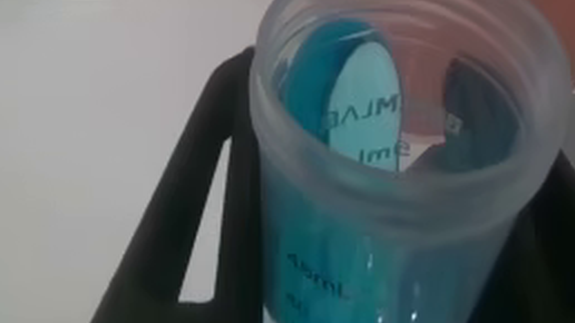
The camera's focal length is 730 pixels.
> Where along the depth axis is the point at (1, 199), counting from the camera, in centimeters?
25.6 cm
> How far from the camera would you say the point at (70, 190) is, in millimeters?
269 mm
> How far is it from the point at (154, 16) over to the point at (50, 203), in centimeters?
8.3 cm
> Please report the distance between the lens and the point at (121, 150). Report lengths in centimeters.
26.9 cm
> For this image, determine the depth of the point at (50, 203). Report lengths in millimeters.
269 mm
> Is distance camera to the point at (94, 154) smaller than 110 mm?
no
